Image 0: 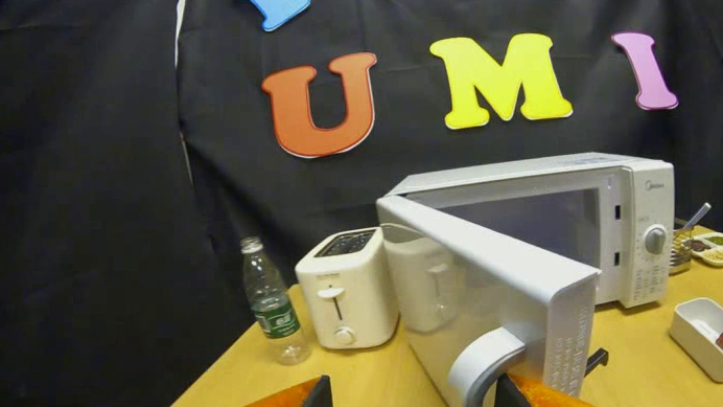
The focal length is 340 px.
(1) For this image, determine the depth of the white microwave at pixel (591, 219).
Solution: 37.7 centimeters.
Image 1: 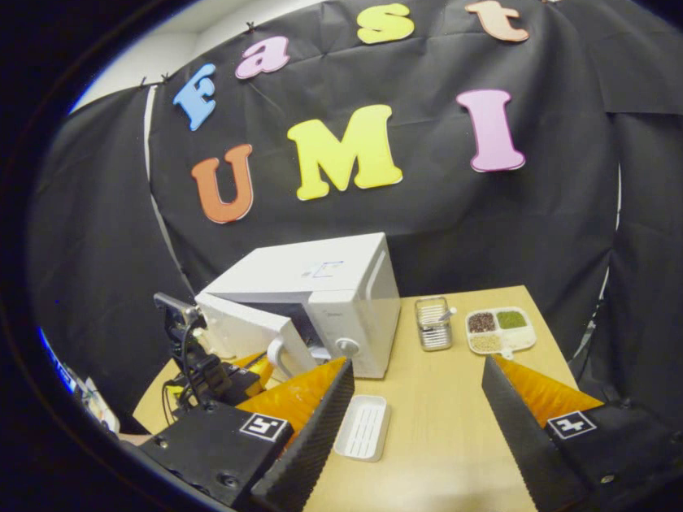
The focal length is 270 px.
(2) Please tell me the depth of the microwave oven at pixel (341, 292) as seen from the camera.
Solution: 43.5 centimeters.
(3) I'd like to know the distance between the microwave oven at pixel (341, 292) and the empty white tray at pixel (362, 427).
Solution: 28.2 centimeters.
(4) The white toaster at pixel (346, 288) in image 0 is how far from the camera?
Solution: 42.9 centimeters.
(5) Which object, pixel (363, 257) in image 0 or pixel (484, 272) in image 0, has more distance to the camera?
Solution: Pixel (363, 257) in image 0.
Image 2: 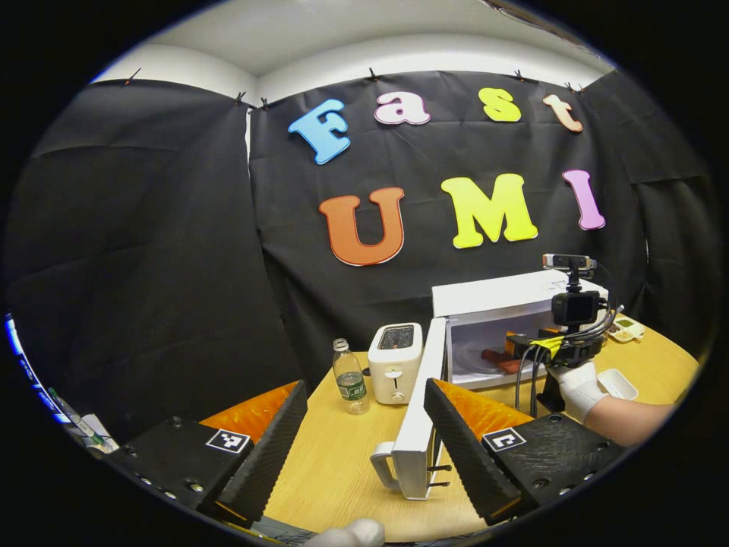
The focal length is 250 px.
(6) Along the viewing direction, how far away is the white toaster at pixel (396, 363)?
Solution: 45.1 centimeters.
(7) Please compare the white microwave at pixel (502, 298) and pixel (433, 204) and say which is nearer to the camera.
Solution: The white microwave at pixel (502, 298).
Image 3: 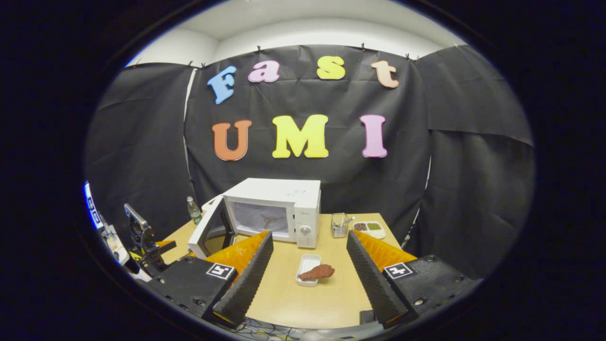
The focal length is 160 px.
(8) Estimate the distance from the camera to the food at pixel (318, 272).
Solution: 37.5 centimeters.
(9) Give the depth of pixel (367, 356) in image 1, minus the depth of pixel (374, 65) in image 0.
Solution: -33.1 centimeters.
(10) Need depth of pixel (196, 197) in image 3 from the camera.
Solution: 107.7 centimeters.
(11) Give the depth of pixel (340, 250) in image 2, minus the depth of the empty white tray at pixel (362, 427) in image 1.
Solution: 47.5 centimeters.
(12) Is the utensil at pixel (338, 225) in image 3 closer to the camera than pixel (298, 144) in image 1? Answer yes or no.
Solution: Yes.
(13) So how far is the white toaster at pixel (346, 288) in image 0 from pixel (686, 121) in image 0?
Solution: 103.1 centimeters.
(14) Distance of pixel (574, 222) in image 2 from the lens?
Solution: 69.0 centimeters.
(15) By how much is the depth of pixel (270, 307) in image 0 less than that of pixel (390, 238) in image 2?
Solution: 40.7 centimeters.
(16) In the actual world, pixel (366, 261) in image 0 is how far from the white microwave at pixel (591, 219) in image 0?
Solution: 32.0 centimeters.
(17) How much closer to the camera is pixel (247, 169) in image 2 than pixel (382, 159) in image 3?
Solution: 12.8 centimeters.
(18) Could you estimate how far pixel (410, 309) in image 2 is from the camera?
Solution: 83.3 centimeters.
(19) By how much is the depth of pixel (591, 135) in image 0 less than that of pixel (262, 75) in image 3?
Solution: 11.7 centimeters.
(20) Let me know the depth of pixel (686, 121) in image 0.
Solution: 58.4 centimeters.
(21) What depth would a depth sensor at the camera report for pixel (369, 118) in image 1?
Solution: 73.0 centimeters.
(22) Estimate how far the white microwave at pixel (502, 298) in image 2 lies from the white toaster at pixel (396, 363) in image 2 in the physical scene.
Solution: 27.0 centimeters.
